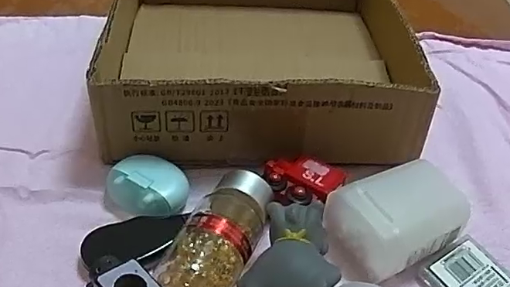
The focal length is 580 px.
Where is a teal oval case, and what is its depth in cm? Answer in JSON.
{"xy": [146, 186], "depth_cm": 39.1}
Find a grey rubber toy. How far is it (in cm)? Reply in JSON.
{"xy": [290, 268], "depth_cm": 32.3}
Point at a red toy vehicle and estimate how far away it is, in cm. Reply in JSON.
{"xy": [305, 176], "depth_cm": 39.0}
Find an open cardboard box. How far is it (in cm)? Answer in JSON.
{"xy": [263, 126], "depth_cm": 40.7}
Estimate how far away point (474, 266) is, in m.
0.358
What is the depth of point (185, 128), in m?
0.409
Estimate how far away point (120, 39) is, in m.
0.488
